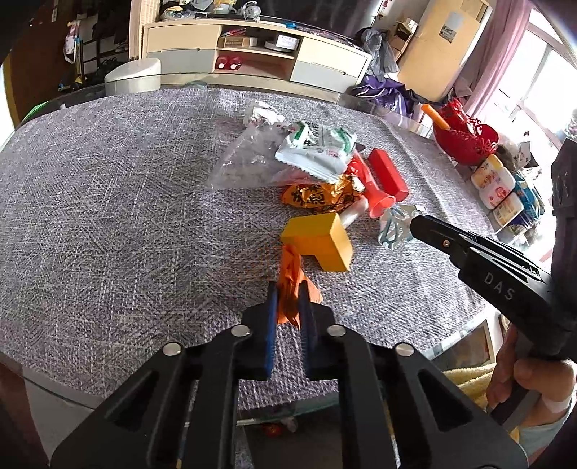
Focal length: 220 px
Taking the point at x=260, y=388 as the closer one, how much farther is the point at x=376, y=337?
Answer: around 1.4 inches
checking depth order, the point at x=330, y=249 or the point at x=467, y=300 nearer the camera?
Answer: the point at x=330, y=249
Who's closer to the camera, the point at x=246, y=225 or the point at x=142, y=128?
Answer: the point at x=246, y=225
